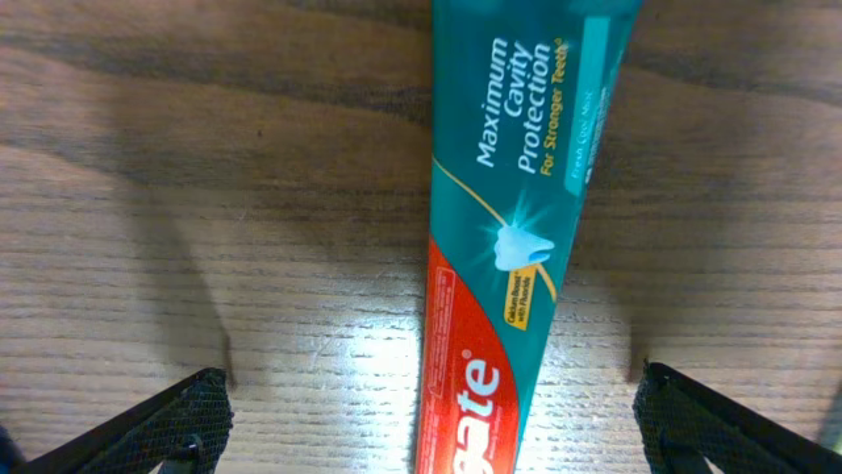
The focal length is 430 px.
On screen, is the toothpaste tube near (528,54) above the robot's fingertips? yes
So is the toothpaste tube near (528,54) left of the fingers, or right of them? right
